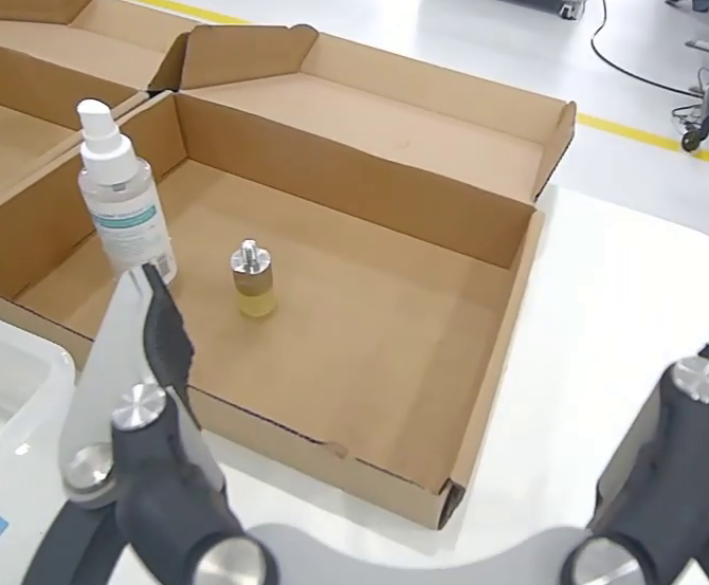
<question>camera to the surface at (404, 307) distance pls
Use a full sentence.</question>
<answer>The camera sees the surface at (404, 307) at a depth of 38.1 centimeters.</answer>
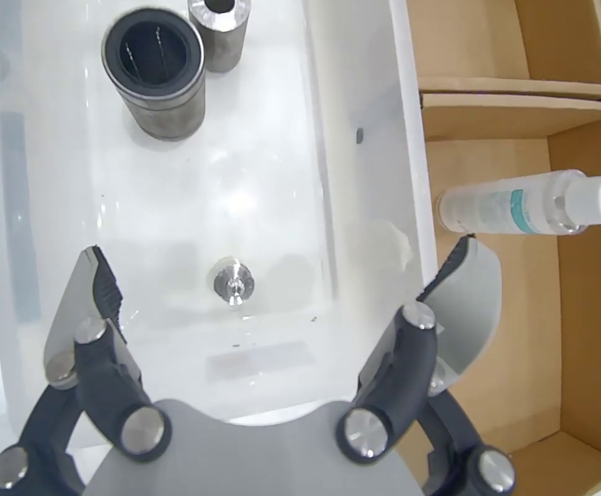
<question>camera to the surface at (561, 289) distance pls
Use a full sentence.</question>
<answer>The camera sees the surface at (561, 289) at a depth of 31.5 centimeters.</answer>
